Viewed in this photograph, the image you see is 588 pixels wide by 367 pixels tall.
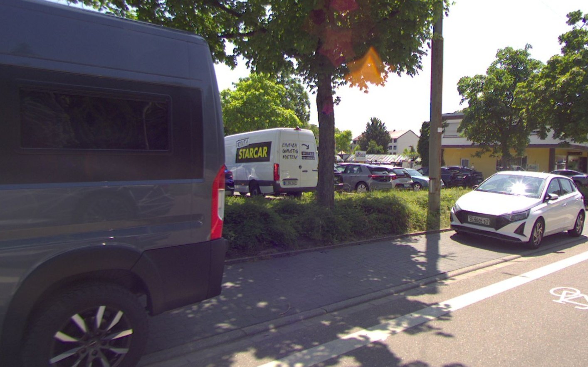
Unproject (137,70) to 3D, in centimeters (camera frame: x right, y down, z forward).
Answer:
(-107, -75, 287)

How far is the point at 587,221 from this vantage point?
11.8m

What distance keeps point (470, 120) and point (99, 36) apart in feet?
88.2

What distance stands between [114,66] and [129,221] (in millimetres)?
1007

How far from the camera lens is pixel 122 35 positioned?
287 cm

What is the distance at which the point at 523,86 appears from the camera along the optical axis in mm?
19752

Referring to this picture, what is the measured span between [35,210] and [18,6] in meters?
1.15

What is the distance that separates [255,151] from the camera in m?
15.4

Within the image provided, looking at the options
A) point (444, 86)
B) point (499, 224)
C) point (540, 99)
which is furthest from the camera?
point (540, 99)

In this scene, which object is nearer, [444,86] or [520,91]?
[444,86]

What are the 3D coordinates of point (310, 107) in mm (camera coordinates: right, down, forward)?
(2059, -8687, 48567)

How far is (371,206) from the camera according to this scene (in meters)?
9.19

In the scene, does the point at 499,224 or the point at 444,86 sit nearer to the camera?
the point at 499,224

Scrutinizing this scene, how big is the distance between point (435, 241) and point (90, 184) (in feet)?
22.5

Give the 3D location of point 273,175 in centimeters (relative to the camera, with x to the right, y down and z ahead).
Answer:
(-70, -27, 1440)

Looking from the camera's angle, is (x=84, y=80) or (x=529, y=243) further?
(x=529, y=243)

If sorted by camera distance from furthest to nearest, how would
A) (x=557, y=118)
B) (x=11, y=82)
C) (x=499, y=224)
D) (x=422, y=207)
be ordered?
(x=557, y=118) > (x=422, y=207) > (x=499, y=224) > (x=11, y=82)

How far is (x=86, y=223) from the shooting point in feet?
8.98

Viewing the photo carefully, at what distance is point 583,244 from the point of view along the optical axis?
8600 mm

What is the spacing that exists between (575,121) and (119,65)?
21616 millimetres

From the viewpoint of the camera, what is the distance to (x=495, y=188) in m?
8.89

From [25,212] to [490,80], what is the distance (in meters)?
27.8

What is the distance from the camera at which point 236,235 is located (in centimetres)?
652
